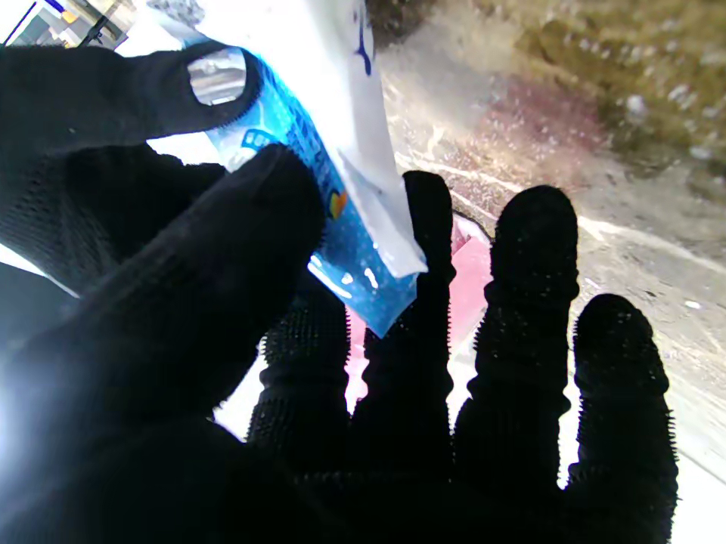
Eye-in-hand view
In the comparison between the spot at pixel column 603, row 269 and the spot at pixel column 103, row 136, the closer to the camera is the spot at pixel column 103, row 136.
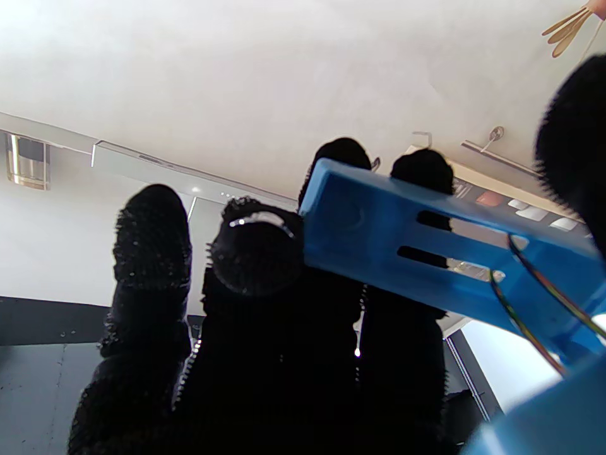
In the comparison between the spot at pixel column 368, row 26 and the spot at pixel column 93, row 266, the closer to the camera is the spot at pixel column 368, row 26.
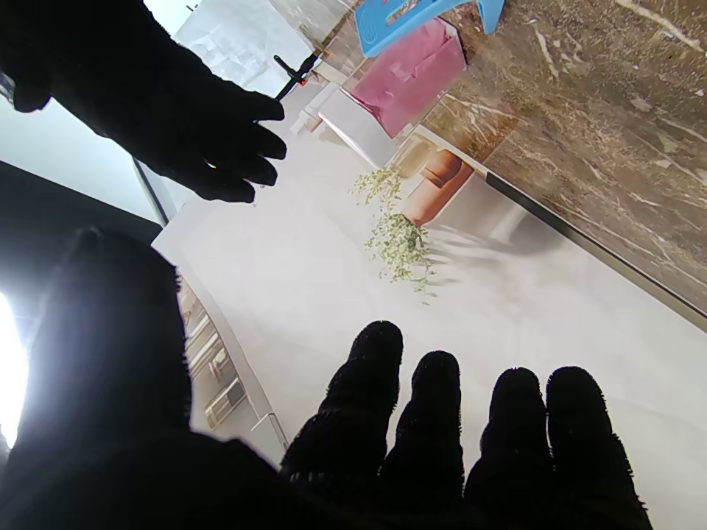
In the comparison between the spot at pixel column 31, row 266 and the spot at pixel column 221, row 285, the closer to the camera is the spot at pixel column 221, row 285.
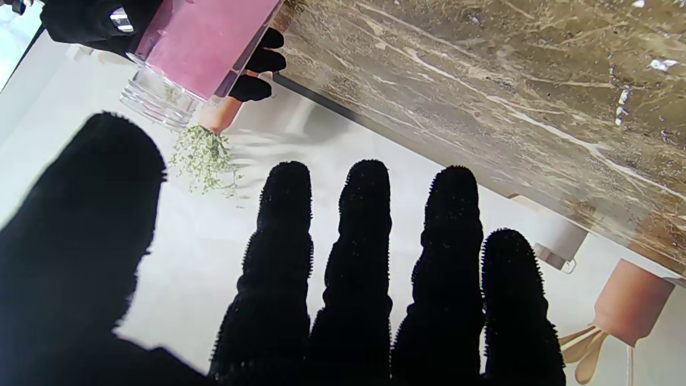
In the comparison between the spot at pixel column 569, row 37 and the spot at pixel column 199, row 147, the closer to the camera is the spot at pixel column 569, row 37.
